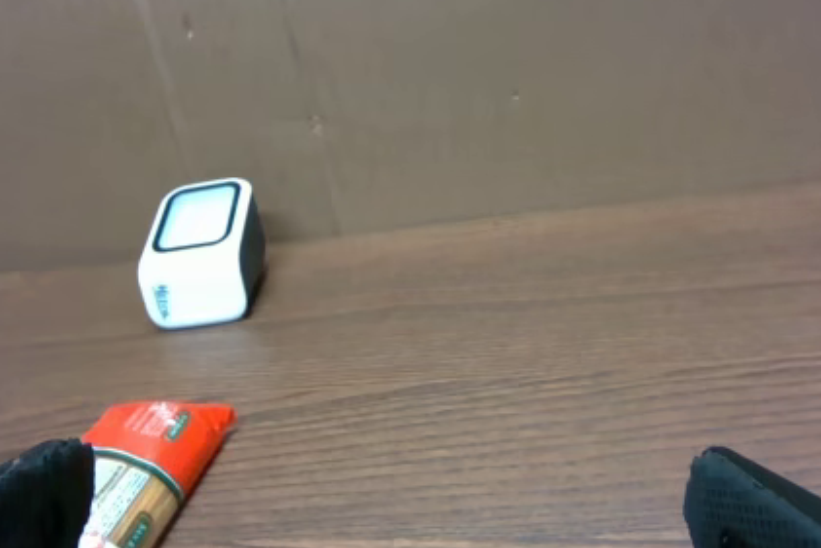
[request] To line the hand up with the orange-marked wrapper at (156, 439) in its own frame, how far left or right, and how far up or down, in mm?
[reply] left by 133 mm, down by 178 mm
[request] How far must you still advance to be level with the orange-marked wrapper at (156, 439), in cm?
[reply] 20.7 cm
